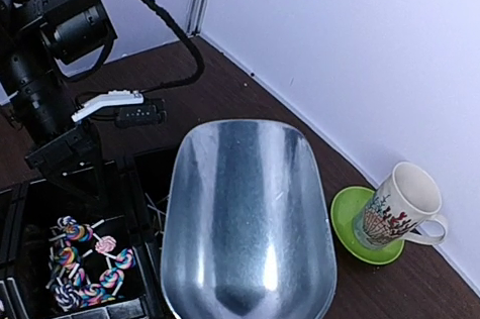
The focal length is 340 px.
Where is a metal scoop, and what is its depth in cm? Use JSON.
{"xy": [251, 266], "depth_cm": 12.8}
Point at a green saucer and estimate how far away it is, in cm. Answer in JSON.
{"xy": [352, 199], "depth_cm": 58.6}
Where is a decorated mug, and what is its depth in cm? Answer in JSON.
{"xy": [396, 195], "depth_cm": 44.4}
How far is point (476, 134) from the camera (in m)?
0.469
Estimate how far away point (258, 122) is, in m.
0.147
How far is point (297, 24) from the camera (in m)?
0.619
